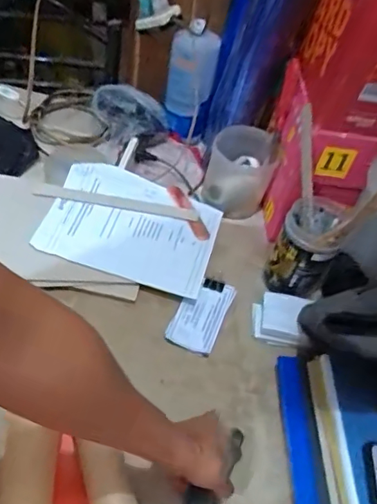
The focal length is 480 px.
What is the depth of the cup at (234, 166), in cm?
82.7
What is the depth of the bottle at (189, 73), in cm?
87.2
